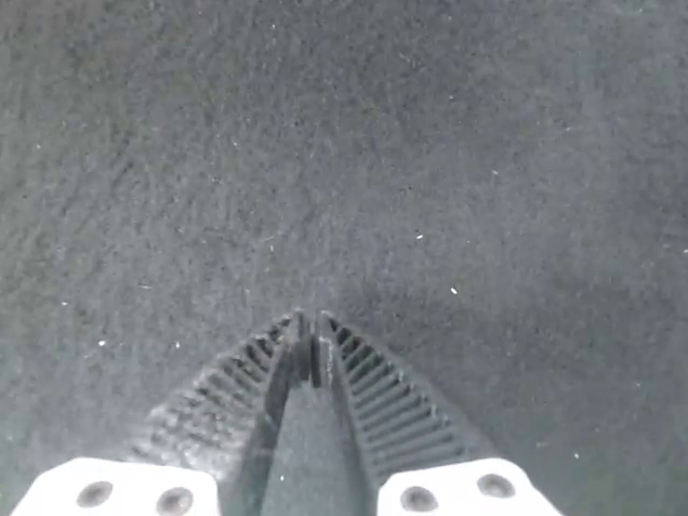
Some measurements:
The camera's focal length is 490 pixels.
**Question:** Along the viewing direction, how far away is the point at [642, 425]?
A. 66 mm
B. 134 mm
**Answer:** B. 134 mm

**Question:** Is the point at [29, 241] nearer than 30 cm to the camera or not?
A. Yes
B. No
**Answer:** A. Yes

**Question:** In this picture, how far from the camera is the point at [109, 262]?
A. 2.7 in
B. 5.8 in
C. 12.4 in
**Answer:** B. 5.8 in

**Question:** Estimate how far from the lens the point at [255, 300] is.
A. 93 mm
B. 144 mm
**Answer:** B. 144 mm

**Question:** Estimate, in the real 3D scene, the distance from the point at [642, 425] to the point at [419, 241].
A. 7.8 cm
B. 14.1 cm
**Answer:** A. 7.8 cm

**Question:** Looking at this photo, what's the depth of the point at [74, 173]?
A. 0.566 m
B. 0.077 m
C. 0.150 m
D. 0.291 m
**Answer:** C. 0.150 m

